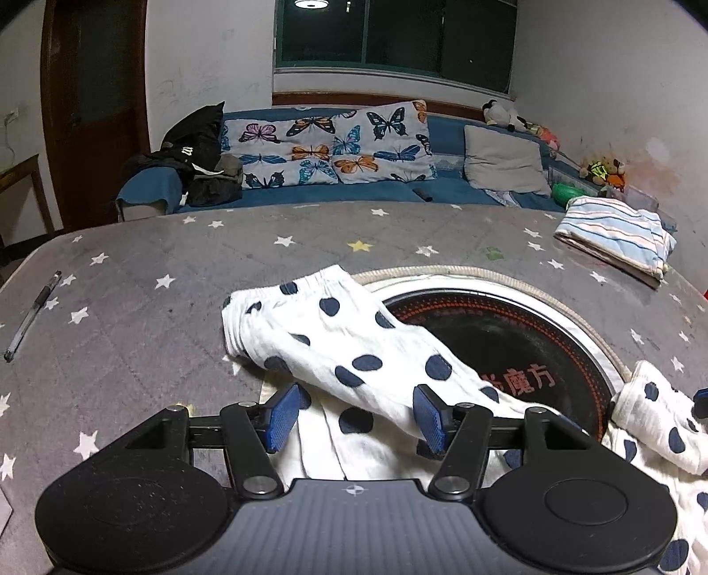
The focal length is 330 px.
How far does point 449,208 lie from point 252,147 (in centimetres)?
137.1

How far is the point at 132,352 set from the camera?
0.212 meters

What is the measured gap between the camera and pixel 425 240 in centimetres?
37.8

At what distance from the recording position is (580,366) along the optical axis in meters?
0.236

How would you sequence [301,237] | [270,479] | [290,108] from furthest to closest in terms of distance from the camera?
[290,108] > [301,237] > [270,479]

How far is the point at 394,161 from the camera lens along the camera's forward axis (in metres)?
1.646

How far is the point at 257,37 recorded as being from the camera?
4.268 feet

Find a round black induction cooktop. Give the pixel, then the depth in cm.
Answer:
[509, 345], 25.2 cm

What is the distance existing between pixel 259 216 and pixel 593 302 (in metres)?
0.426

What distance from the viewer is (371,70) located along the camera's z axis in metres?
2.028

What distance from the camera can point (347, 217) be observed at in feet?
1.366

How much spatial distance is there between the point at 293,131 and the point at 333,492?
176.0 centimetres

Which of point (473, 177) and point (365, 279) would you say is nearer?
point (365, 279)

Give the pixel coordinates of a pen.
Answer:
(30,316)

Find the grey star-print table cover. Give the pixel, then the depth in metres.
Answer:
(133, 310), 0.251 metres

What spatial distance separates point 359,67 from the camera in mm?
2047

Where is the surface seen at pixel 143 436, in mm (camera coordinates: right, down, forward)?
(-62, 37, 76)

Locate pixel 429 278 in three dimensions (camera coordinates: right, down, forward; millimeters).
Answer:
(71, -30, 320)

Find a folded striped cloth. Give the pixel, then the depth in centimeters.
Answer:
(615, 236), 39.7 centimeters
